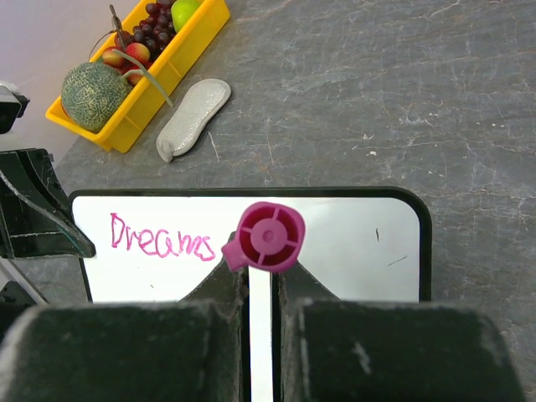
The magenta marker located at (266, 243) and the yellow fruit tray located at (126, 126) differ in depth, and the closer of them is the magenta marker.
